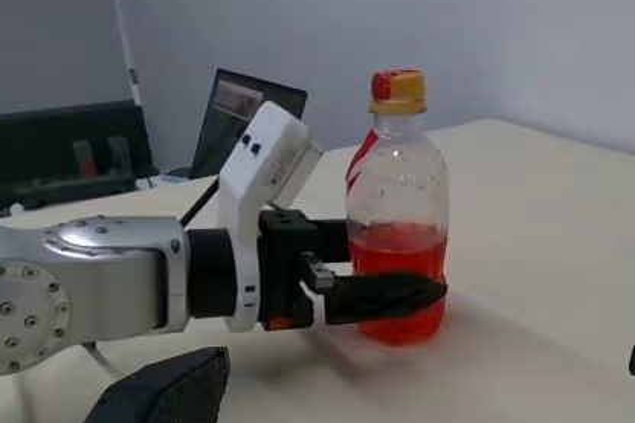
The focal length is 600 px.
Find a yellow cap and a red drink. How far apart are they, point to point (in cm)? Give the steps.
Yellow cap: at (397, 90), depth ≈ 31.4 cm
Red drink: at (397, 246), depth ≈ 33.5 cm
Gap in the image plane ≈ 7.9 cm
Depth gap = 33.5 - 31.4 = 2.1 cm
Straight-line distance = √(gap in the image plane² + depth gap²) = √(7.9² + 2.1²) = 8.2 cm
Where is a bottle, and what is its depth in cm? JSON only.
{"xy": [397, 179], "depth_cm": 32.2}
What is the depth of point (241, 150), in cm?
30.3
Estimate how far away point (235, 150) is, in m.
0.306
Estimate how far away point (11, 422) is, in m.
0.324
